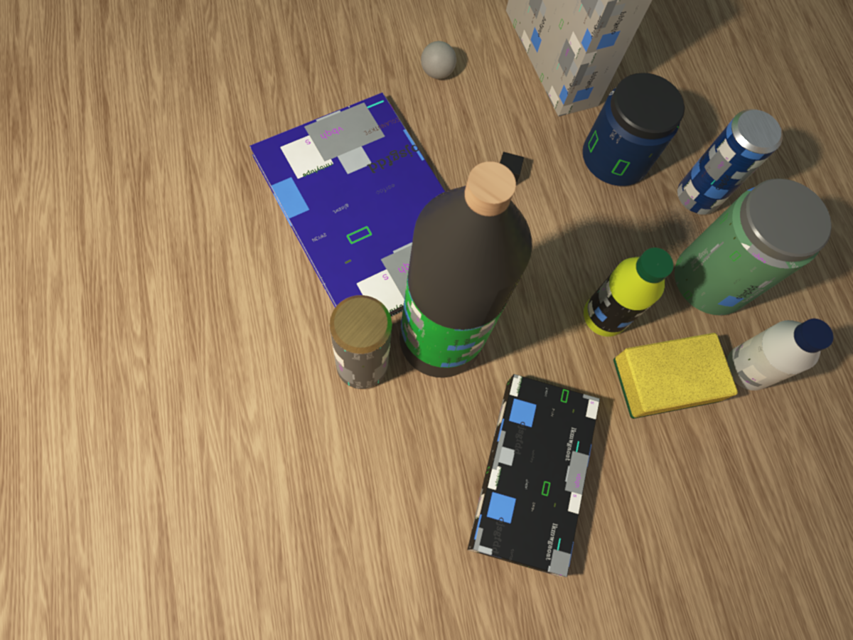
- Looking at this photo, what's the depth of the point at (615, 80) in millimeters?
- About 840 millimetres.
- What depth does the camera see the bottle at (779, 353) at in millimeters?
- About 637 millimetres.
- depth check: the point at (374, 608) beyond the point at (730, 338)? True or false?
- False.
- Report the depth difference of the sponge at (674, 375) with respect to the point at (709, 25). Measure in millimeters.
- About -212 millimetres.
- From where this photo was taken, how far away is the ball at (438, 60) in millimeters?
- About 781 millimetres.
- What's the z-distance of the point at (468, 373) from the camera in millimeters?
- About 694 millimetres.
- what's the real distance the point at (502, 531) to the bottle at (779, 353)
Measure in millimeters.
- About 316 millimetres.
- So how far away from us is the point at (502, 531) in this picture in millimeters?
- About 608 millimetres.
